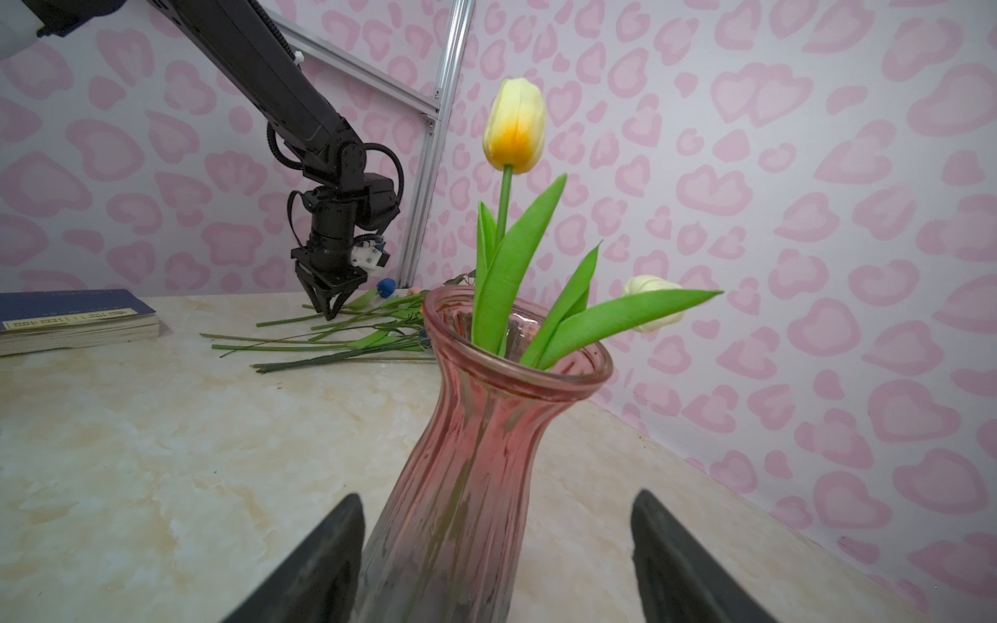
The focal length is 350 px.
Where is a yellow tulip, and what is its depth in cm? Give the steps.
Pixel: (514, 133)
Opposite edges: (508, 164), (526, 80)
Span in the image = sqrt((526 - 508)**2 + (164 - 80)**2) = 86 px
True span ~ 4.4 cm
Distance from the camera = focal length * true span / span in the image = 350 * 4.4 / 86 = 17.9 cm
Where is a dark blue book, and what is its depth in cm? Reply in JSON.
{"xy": [98, 308], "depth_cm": 40.6}
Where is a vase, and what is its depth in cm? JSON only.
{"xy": [441, 550], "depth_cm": 17.8}
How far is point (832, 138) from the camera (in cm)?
45.1
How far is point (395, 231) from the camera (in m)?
0.868
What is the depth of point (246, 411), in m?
0.363
